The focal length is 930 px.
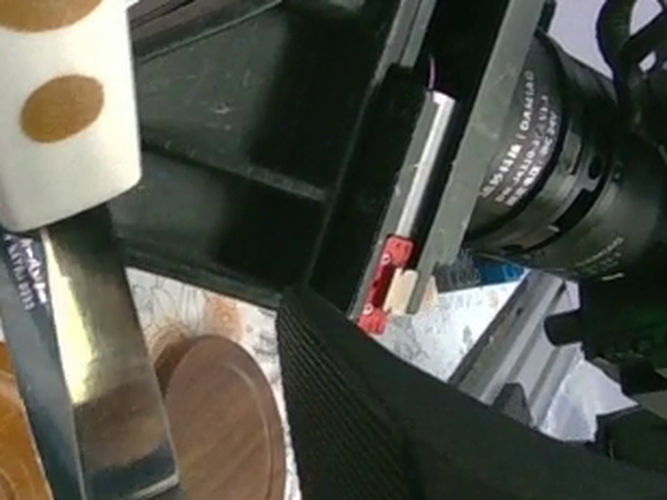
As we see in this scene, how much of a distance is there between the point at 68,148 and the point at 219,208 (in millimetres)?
69

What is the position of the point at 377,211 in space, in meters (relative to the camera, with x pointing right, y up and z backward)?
(0.007, 0.008, -0.182)

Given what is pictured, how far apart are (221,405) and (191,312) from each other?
0.126 feet

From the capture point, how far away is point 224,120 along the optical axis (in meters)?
0.18

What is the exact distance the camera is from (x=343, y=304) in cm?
18.3

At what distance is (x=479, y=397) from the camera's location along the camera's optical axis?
0.65m

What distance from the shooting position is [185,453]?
347mm

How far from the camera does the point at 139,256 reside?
0.558 feet

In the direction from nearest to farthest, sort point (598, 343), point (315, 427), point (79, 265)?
point (315, 427) < point (79, 265) < point (598, 343)

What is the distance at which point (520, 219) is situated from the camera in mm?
231

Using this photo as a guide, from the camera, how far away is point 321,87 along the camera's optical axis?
18.6 cm

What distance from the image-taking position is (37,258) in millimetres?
158

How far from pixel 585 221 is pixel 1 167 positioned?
6.63 inches

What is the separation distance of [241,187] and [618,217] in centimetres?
11.2

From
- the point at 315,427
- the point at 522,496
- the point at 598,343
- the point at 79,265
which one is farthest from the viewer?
the point at 598,343

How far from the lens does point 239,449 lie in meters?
0.38

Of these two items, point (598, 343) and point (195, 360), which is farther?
point (195, 360)

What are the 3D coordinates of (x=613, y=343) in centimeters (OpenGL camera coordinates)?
(7.8, -2.6, -29.1)

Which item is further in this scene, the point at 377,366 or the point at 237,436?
the point at 237,436

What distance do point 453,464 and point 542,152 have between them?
15.2cm

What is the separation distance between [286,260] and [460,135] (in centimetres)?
4.1

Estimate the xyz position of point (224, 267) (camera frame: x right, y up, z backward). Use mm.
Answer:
(-22, -3, -182)

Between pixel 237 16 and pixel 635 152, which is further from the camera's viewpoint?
pixel 635 152
